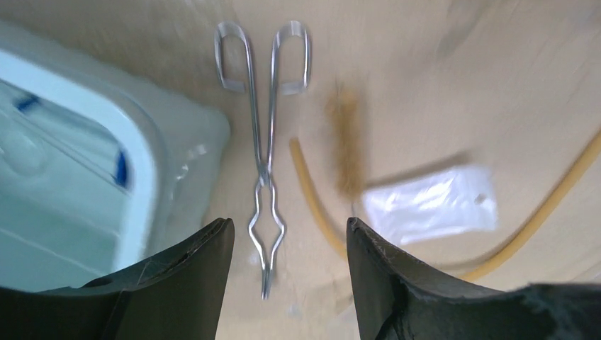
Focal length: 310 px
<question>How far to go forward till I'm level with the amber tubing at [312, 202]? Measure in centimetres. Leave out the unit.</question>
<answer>8.1</answer>
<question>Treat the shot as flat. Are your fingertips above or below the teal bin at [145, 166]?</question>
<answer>below</answer>
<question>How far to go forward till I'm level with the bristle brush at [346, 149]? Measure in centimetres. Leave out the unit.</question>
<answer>10.3</answer>
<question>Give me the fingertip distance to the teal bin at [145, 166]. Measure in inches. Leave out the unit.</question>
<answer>2.7</answer>
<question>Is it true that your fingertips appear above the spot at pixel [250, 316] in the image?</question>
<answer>yes</answer>
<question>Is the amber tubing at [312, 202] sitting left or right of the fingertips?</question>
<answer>right</answer>
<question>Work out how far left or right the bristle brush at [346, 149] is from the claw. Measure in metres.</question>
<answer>right by 0.042</answer>
